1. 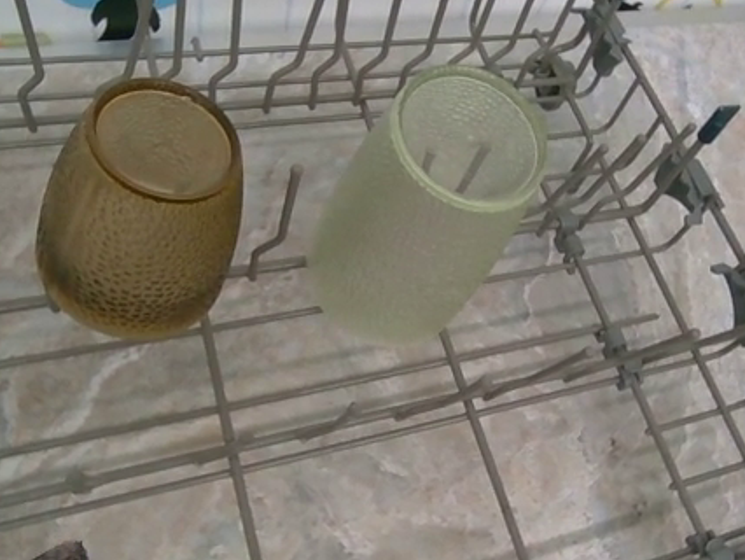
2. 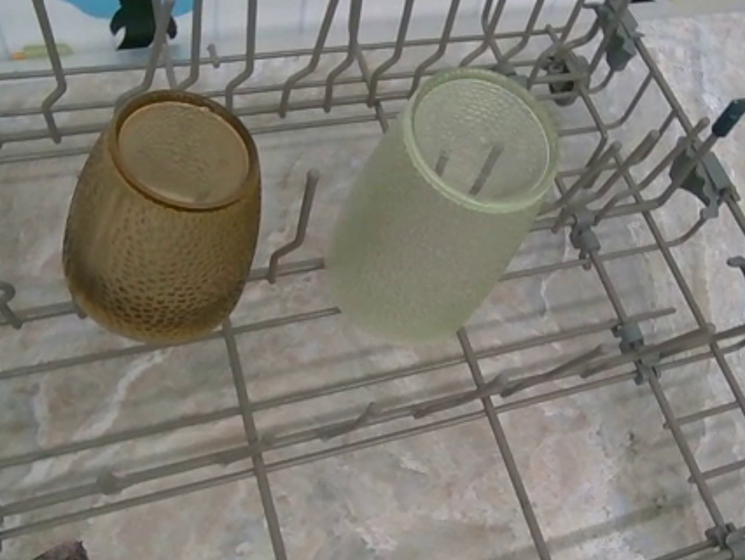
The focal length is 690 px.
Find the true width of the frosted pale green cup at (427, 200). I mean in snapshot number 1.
0.065 meters
